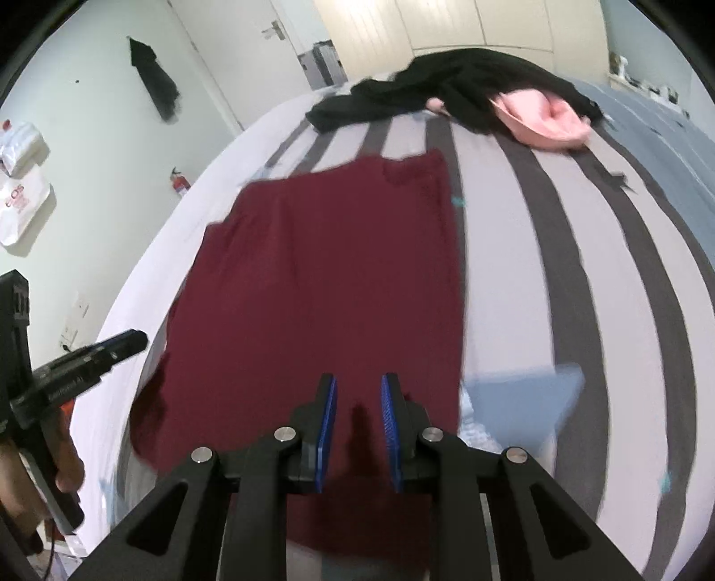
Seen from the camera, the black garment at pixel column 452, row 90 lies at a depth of 12.3 in.
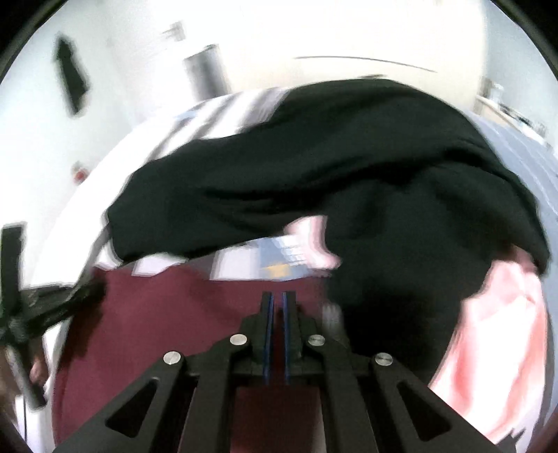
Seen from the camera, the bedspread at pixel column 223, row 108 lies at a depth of 17.3 in.
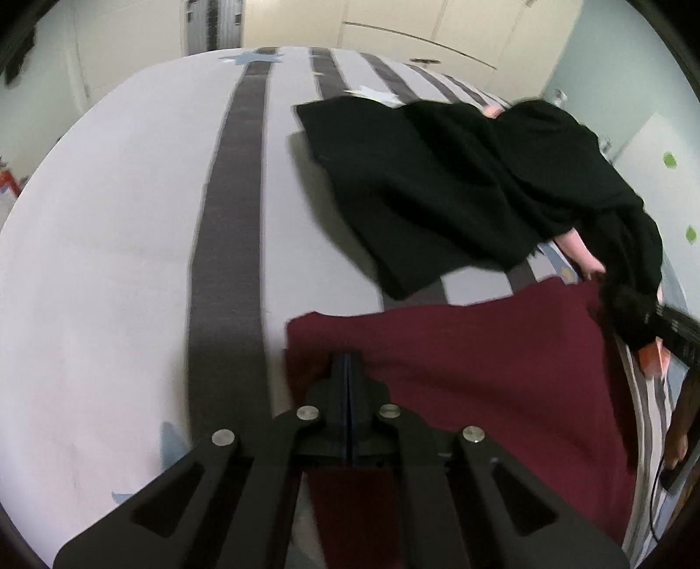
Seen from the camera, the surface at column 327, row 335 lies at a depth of 4.3 in.
